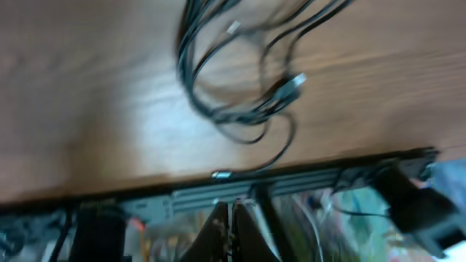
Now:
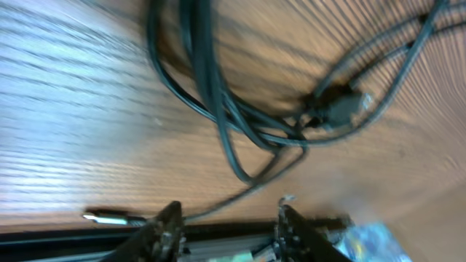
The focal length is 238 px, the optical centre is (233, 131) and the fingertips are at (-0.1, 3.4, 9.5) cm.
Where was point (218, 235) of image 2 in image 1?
[290, 173]
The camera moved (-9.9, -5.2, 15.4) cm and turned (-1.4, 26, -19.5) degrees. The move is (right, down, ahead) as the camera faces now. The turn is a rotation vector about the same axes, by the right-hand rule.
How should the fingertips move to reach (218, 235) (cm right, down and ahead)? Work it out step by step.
Same point in image 1: (290, 173)
Lens distortion: small
Corrected for the turn = (290, 173) rotated by (1.4, -26, 19.5) degrees = (166, 165)
Parallax in y = 165 - 235 = -70 px
Pixels from centre = 165 - 131 = 34 px
Depth = (focal length * move down - pixels from centre * move ahead) / parallax = (238 * (-5.2) - 34 * 15.4) / (-70) = (-1237.6 - 523.6) / (-70) = -1761.2 / (-70) = 25.2 cm
Right of the camera = (x - centre x) * depth / focal length = (218 - 233) * 25.2 / 238 = -1.6 cm
Down from the camera = (y - centre y) * depth / focal length = (235 - 131) * 25.2 / 238 = 11.0 cm
Offset = (right, down, depth) - fingertips = (-1.6, 11.0, 25.2) - (-0.1, 3.4, 9.5) = (-1.5, 7.6, 15.7) cm
Is that point where the fingertips would close? no
